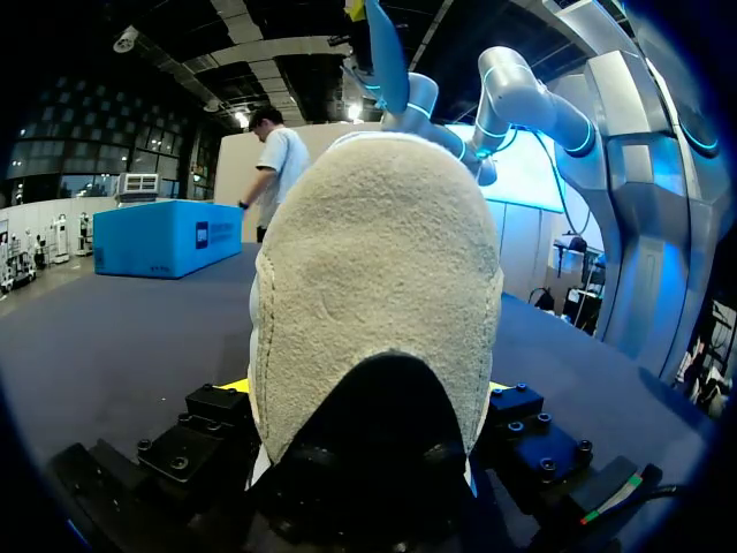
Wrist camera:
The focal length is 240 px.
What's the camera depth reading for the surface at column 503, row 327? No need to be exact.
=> 0.27 m
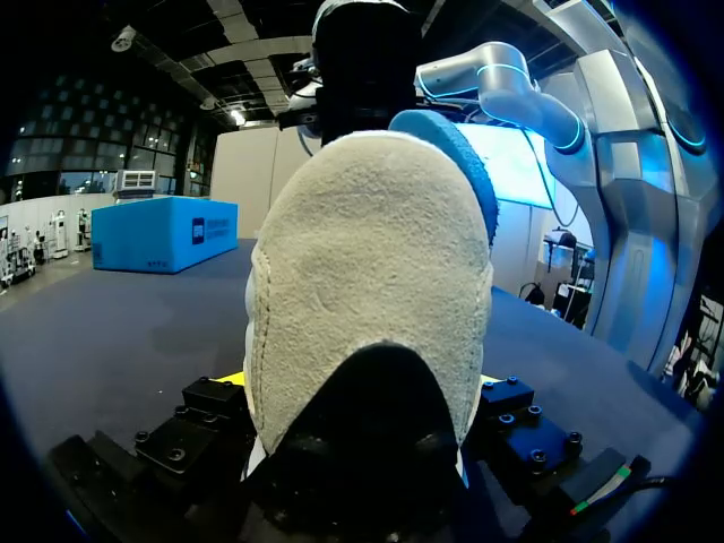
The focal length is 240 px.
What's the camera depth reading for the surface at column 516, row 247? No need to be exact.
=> 2.22 m
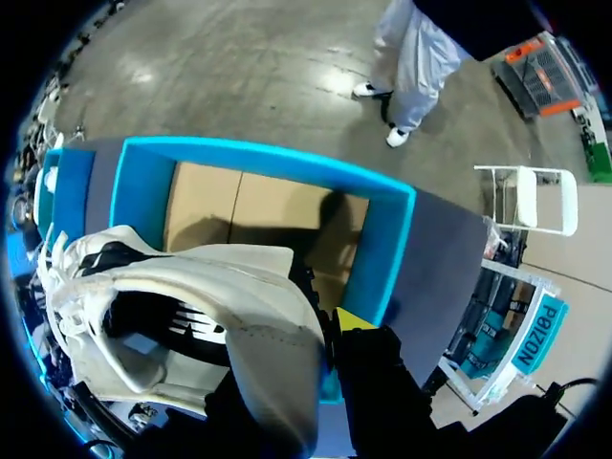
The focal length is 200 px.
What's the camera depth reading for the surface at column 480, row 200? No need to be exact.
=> 1.17 m
